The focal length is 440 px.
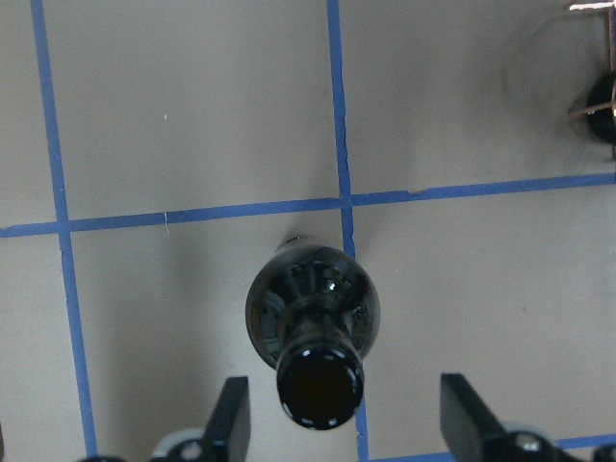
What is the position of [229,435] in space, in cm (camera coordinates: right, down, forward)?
(-2.2, 5.5, 11.8)

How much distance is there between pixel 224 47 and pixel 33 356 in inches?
12.29

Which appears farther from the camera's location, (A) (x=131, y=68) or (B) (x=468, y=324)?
(B) (x=468, y=324)

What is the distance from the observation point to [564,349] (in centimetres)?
39.9

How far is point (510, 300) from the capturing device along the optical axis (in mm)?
394

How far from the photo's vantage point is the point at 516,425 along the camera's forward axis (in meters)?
0.403

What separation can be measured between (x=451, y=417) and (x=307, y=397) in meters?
0.047

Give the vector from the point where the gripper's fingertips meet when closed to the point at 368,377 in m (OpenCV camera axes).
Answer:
(0.037, 0.073, 0.236)

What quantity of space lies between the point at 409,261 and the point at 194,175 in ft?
0.652

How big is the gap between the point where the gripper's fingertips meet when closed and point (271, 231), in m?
0.235

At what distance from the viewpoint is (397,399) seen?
398 millimetres

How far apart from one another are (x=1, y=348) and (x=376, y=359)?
32.7 centimetres

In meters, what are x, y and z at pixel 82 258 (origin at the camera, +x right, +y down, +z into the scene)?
(-0.198, 0.026, 0.379)

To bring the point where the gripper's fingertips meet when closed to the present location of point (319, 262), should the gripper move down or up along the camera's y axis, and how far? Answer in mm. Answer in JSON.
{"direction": "up", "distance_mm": 43}

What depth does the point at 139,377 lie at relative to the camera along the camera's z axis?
389 mm

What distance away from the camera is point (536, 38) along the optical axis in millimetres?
377

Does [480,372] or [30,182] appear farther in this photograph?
[480,372]

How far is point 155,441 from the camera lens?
1.293ft

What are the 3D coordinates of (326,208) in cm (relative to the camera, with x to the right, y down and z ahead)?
(1.1, -1.7, 38.2)

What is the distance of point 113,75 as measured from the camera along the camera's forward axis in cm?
36.8

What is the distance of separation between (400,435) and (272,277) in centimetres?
26.0

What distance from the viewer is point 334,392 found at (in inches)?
5.51

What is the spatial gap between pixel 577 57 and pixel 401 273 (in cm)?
23.9

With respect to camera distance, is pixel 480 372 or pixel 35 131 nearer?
pixel 35 131

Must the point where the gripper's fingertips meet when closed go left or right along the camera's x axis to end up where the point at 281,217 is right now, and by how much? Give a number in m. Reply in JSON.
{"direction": "left", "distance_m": 0.038}
